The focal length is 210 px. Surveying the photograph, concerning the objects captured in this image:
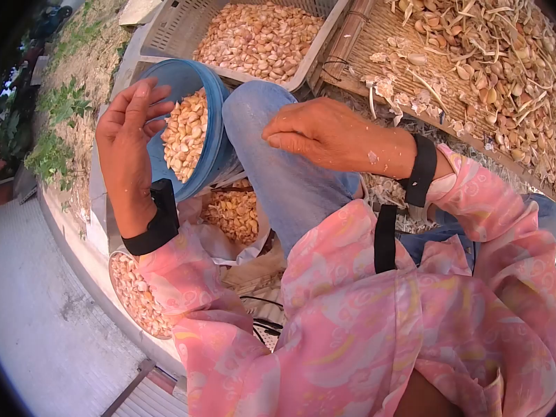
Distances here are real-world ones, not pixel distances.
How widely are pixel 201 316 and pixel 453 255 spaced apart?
0.359 metres

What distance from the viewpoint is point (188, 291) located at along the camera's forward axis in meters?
0.230

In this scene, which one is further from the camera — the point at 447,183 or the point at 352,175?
the point at 352,175

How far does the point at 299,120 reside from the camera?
0.175m

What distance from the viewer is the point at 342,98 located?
1.911 ft

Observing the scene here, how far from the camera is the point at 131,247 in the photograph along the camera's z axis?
18.3 centimetres

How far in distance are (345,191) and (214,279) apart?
249 millimetres

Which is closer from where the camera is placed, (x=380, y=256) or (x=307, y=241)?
(x=380, y=256)

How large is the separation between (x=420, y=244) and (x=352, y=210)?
0.433 ft

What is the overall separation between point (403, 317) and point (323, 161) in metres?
0.164

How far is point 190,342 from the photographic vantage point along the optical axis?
21.5cm

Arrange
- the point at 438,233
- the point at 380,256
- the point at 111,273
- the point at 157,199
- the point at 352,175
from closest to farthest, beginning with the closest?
the point at 157,199
the point at 380,256
the point at 438,233
the point at 352,175
the point at 111,273

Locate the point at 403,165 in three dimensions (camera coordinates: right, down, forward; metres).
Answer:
(0.109, -0.039, 0.161)

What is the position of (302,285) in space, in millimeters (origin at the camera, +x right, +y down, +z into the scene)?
(35, 116, 305)

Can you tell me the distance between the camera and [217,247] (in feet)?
2.005

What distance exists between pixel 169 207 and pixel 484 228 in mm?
366

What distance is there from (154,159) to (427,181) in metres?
0.623

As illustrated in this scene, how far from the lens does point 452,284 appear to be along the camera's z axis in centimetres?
16.7

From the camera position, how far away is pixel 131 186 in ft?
0.519

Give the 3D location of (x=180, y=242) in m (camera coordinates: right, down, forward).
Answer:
(-0.114, 0.038, 0.228)

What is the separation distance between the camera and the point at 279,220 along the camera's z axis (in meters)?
0.350

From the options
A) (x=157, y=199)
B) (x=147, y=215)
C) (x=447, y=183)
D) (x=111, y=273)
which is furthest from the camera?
(x=111, y=273)

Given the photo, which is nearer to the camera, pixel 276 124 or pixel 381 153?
pixel 381 153
